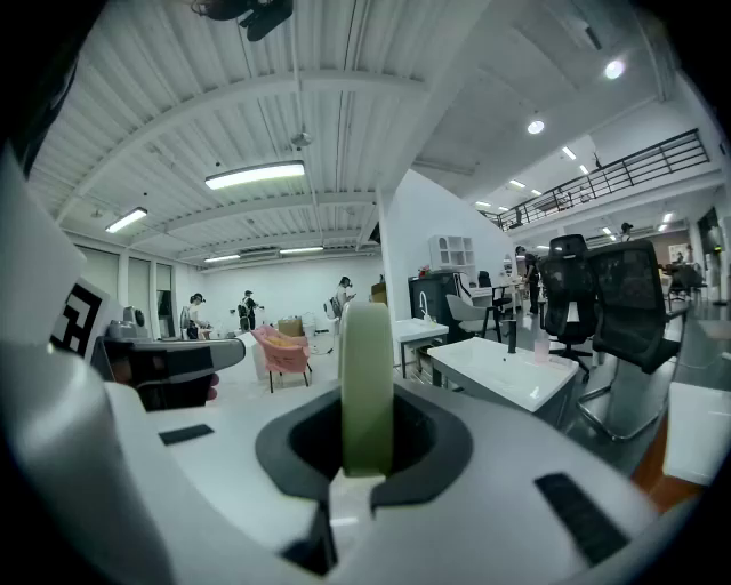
Q1. Find a white basin and give the pixel.
A1. (508, 371)

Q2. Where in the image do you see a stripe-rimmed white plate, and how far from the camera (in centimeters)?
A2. I don't see any stripe-rimmed white plate in this image.

